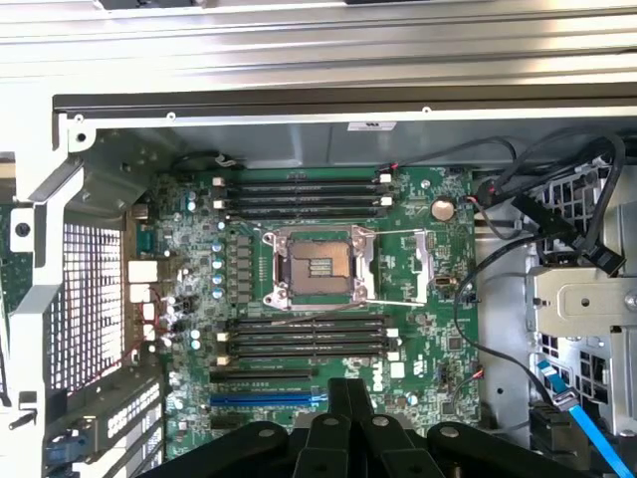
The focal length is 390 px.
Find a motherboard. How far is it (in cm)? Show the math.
Position in the image: (304, 278)
Opposite edges: (160, 317), (454, 288)
Size in the image = sqrt((454 - 160)**2 + (317 - 288)**2) = 295 px
True size ~ 26.7 cm
Depth = focal length * true size / size in the image = 390 * 26.7 / 295 = 35.3 cm
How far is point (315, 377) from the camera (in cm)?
35.3
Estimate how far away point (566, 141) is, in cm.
27.1
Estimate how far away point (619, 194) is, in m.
0.28
